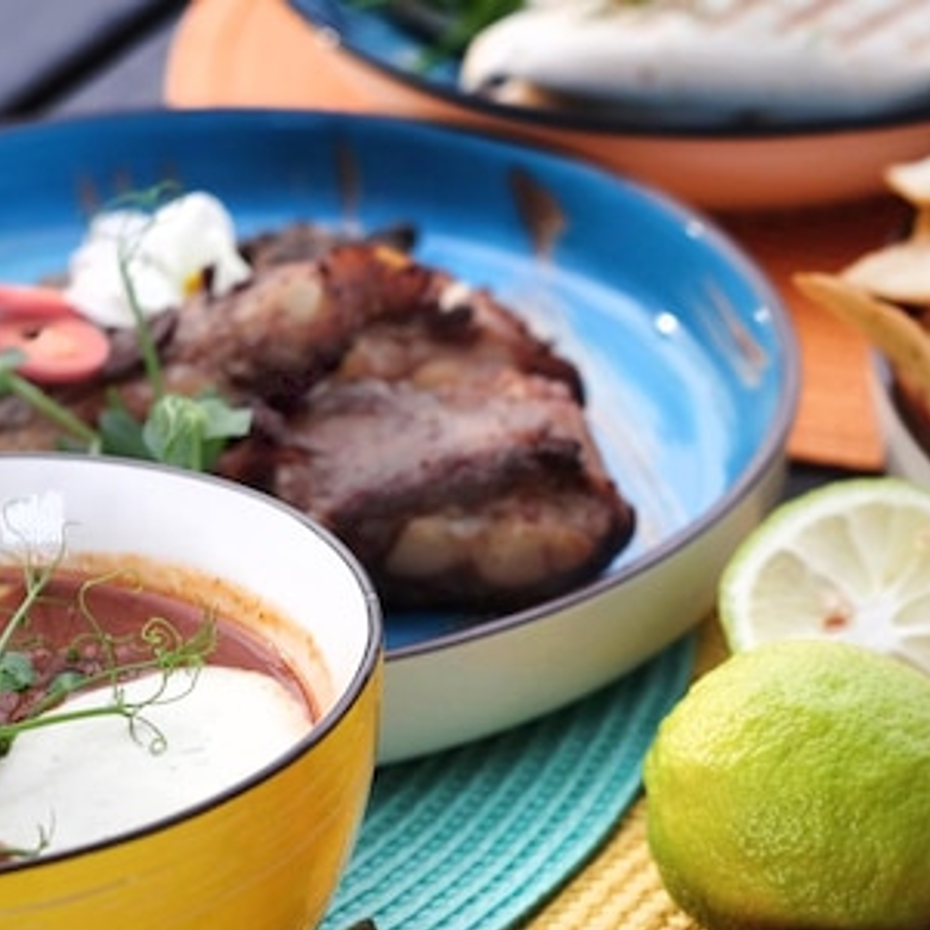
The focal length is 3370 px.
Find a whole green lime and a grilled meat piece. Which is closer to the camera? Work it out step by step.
Whole green lime: at (832, 798), depth: about 50.6 cm
Grilled meat piece: at (449, 483), depth: about 59.4 cm
Compare the depths: 50.6 < 59.4
Closer: whole green lime
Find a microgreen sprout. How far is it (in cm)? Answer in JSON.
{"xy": [23, 699], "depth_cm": 49.0}
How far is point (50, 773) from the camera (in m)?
0.473
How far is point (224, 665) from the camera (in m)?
0.499
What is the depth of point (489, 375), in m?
0.631
